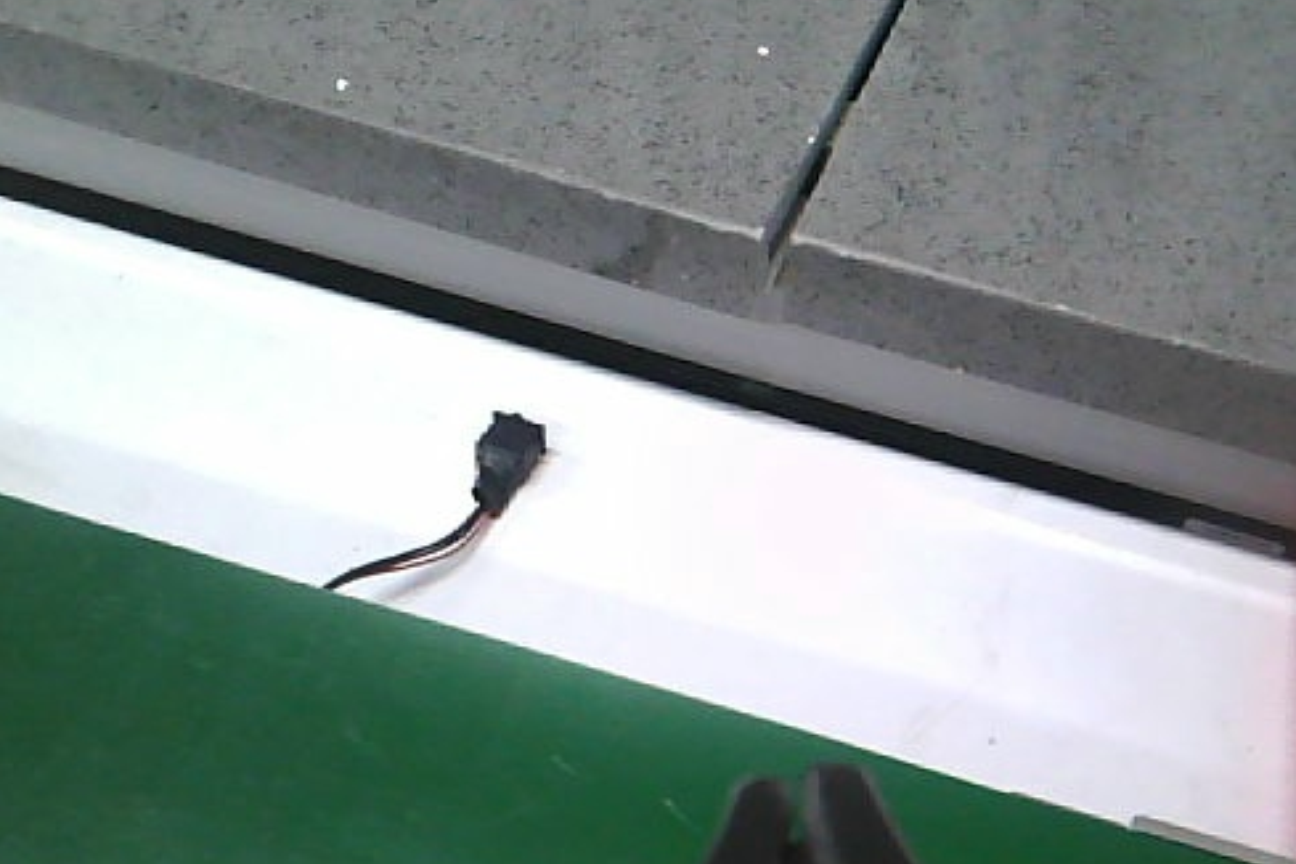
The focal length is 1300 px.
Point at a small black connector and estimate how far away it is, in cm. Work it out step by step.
Pixel: (512, 446)
Opposite edges: (479, 505), (526, 419)
Span in the image = sqrt((526 - 479)^2 + (505 - 419)^2) = 98 px
Actual span: about 3.9 cm
Depth = focal length * actual span / span in the image = 1300 * 3.9 / 98 = 51.7 cm
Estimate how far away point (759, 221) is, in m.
0.455
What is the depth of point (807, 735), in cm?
35.2
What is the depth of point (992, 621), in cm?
47.0
